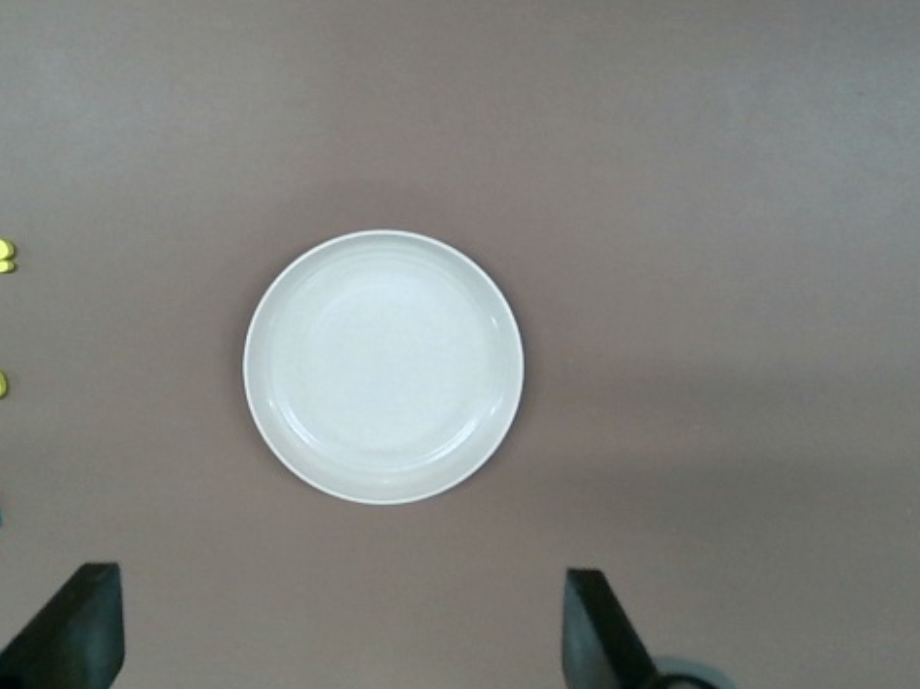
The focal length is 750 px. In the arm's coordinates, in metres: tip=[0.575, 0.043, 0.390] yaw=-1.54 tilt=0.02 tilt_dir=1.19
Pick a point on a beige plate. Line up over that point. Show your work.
Beige plate: at (385, 369)
Where the gripper would land: (387, 335)
Error right in the picture ≈ -0.002 m
Error up in the picture ≈ -0.026 m
Picture right, in the arm's axes = (cos(yaw), sin(yaw)) = (cos(-1.54), sin(-1.54)) = (0.031, -1.000)
Picture up, in the arm's axes = (-sin(yaw), cos(yaw)) = (1.000, 0.031)
Move = error right × picture right + error up × picture up = -0.002 × (0.031, -1.000) + (-0.026) × (1.000, 0.031) = (-0.026, 0.001) m
Target = tip + move = (0.575, 0.043) + (-0.026, 0.001) = (0.549, 0.044) m
Length of the move = √((-0.026)² + 0.001²) = 0.026 m
Lined up before the move (within 0.02 m)? 0.026 ≥ 0.02, so no
